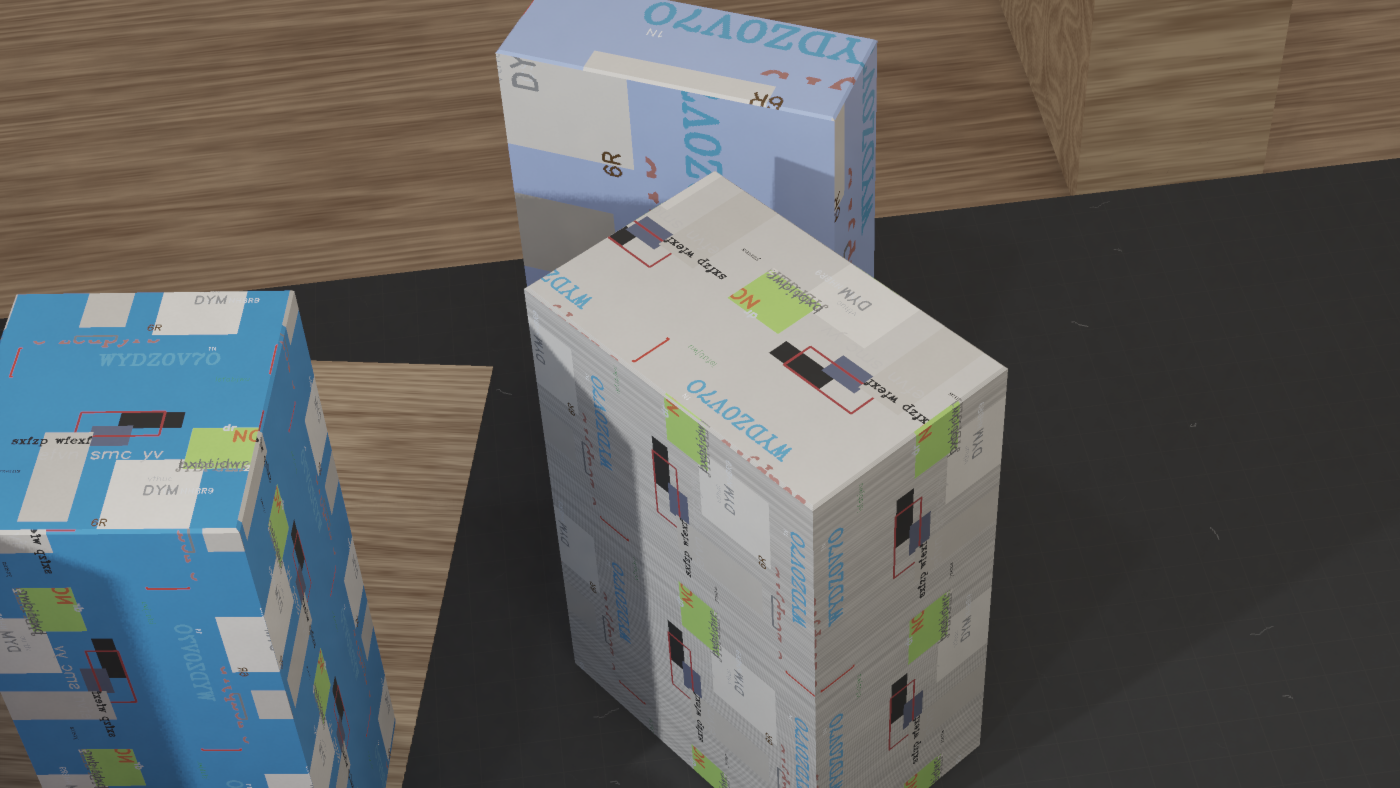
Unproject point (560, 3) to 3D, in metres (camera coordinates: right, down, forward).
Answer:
(-0.040, -0.112, 0.645)

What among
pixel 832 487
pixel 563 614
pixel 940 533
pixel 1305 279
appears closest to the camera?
pixel 832 487

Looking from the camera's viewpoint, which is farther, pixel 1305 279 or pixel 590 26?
pixel 1305 279

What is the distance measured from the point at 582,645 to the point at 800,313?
15.8 cm

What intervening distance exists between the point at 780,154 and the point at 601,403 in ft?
0.309

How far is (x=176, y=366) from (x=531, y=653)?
0.195 metres

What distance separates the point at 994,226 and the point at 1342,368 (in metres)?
0.135

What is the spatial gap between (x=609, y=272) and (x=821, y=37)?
103mm

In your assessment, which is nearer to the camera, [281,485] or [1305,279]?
[281,485]

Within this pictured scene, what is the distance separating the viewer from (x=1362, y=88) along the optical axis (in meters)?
1.907

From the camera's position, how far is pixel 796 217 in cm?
63.3

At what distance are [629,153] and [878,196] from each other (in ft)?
3.976

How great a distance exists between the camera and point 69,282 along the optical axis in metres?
1.807

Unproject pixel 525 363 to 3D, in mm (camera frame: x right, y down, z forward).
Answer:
(-60, -11, 778)

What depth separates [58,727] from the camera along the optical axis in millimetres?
547

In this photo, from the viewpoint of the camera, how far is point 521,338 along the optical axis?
0.787 meters

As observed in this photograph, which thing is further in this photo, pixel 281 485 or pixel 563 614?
pixel 563 614

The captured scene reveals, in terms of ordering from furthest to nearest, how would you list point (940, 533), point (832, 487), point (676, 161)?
point (676, 161) → point (940, 533) → point (832, 487)

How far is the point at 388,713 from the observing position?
0.661m

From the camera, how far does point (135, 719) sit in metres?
0.543

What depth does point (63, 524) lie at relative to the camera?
0.496 metres

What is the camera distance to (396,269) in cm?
180.0

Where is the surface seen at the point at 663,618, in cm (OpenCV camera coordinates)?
(-1.0, 6.1, 61.6)
